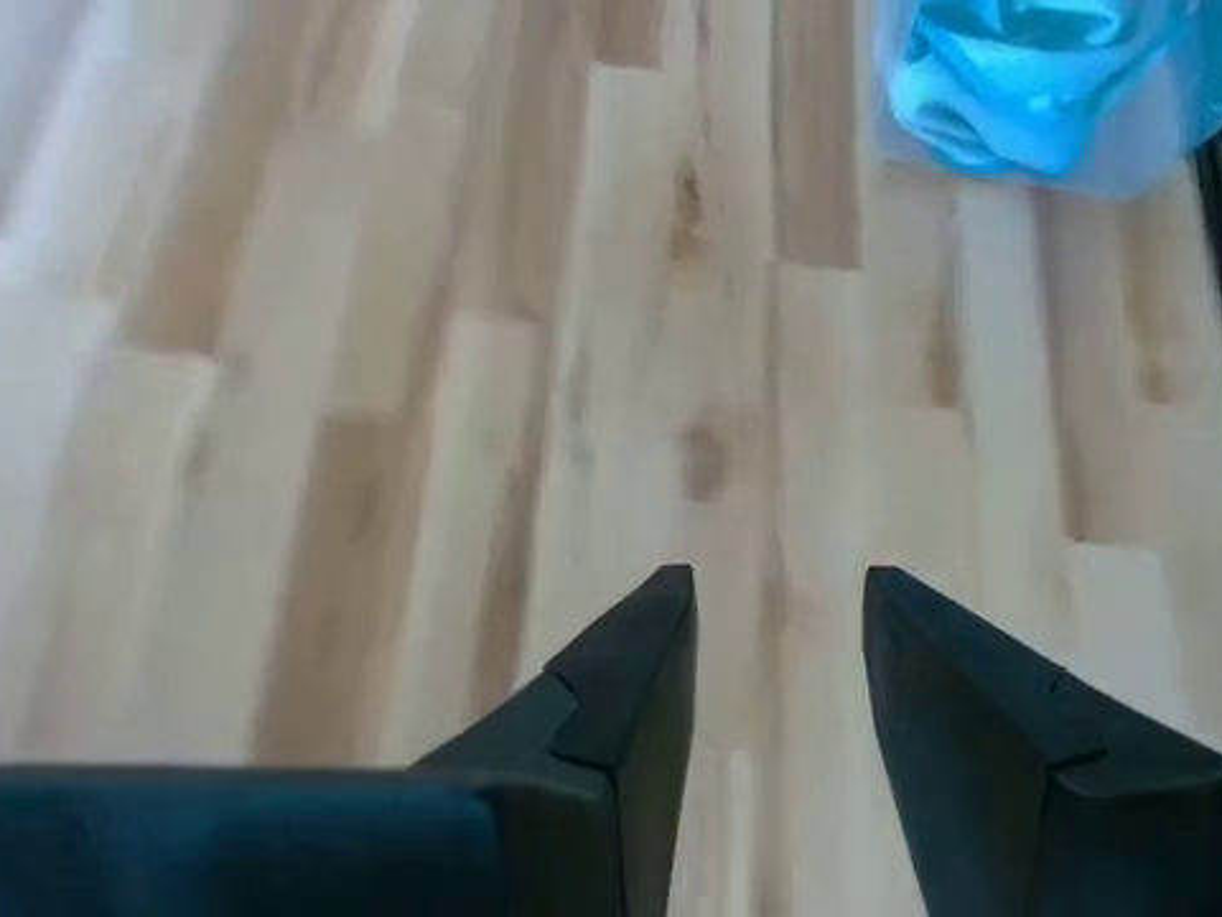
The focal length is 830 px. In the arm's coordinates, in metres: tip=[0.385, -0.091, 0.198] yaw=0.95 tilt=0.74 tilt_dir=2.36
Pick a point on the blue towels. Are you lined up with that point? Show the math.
Blue towels: pixel (1014, 64)
Going straight down, the gripper lands at: (663, 727)
Gap right in the image ~ 0.136 m
Gap up in the image ~ 0.263 m
Image right, in the arm's axes = (cos(yaw), sin(yaw)) = (cos(0.95), sin(0.95)) = (0.582, 0.813)
Image up, in the arm's axes = (-sin(yaw), cos(yaw)) = (-0.813, 0.582)
Move = gap right * image right + gap up * image up = 0.136 * (0.582, 0.813) + 0.263 * (-0.813, 0.582) = (-0.135, 0.264) m
New position = tip + move = (0.385, -0.091) + (-0.135, 0.264) = (0.250, 0.173) m
Distance to move = sqrt((-0.135)**2 + 0.264**2) = 0.297 m
Lined up (within 0.02 m)? 0.297 >= 0.02, so no
